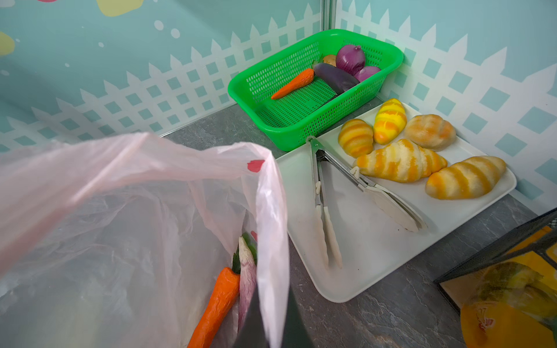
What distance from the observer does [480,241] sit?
29.2cm

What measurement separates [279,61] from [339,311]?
1.779 ft

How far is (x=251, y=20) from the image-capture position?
0.551 m

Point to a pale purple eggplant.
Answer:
(247, 268)

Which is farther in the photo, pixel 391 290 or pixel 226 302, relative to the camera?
pixel 391 290

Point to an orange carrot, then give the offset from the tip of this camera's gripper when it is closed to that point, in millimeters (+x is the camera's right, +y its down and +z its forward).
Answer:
[215, 304], offset (-73, 115, 156)

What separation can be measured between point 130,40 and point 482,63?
729 millimetres

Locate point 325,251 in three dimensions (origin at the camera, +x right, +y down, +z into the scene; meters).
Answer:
(0.078, 0.120, 0.293)

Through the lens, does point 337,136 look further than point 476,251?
Yes

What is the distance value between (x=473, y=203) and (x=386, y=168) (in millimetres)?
136

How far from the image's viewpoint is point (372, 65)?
0.507 meters

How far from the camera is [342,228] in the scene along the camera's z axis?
33.4 cm

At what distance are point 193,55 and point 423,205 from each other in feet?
2.090

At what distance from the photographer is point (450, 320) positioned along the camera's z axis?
0.821ft

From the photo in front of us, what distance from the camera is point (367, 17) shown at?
501mm

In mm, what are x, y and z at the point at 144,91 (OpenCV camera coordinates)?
(-373, -201, 563)

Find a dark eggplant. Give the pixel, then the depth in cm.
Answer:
(334, 77), 48.5 cm

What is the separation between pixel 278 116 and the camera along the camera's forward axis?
531 millimetres

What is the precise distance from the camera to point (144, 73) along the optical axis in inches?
21.04

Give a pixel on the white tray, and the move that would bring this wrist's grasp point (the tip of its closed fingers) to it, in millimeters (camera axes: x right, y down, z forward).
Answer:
(376, 256), offset (160, 80, 207)

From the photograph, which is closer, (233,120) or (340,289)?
(340,289)
